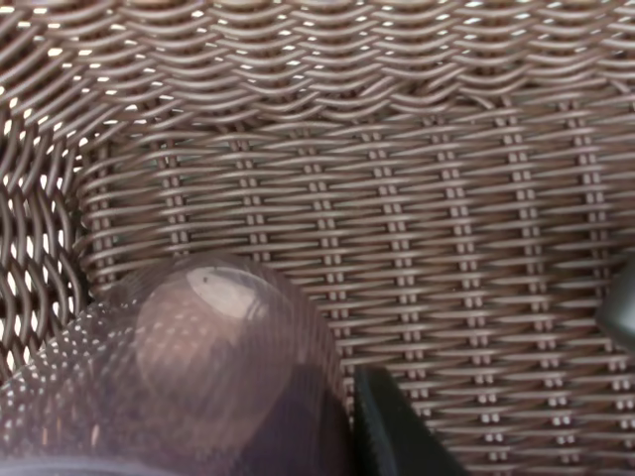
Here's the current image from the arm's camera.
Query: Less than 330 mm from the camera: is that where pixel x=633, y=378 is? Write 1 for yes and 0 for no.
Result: 1
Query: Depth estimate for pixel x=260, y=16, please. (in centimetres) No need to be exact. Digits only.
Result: 19
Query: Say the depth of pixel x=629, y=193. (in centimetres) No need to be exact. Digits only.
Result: 21
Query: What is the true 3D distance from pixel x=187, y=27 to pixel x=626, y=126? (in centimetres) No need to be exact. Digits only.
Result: 15
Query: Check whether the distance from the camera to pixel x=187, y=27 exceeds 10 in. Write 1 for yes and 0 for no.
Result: 0
